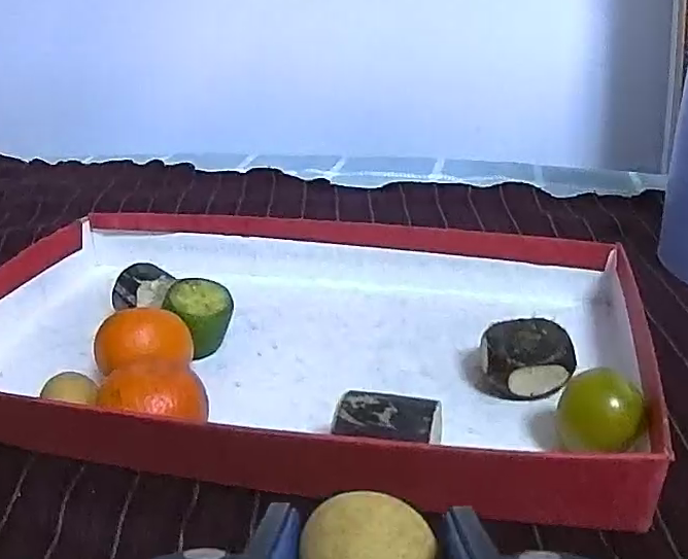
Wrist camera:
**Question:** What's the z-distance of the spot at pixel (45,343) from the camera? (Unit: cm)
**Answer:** 37.4 centimetres.

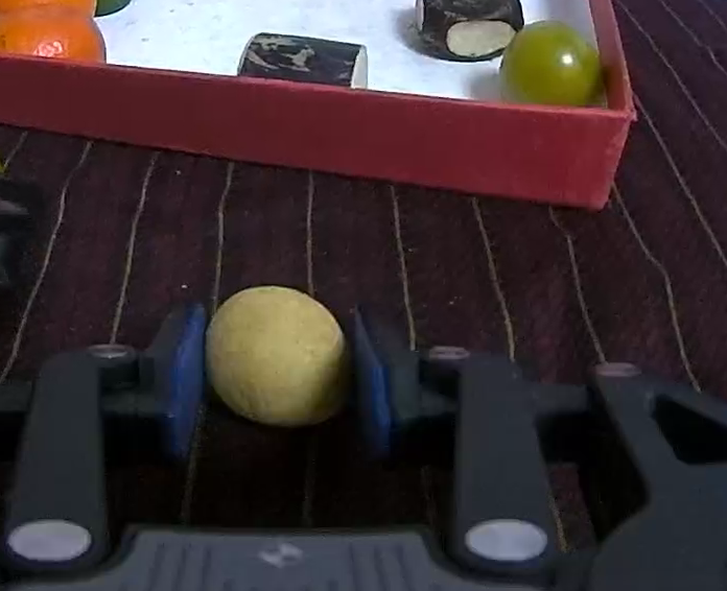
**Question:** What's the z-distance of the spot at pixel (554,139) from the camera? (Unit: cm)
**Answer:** 20.5 centimetres.

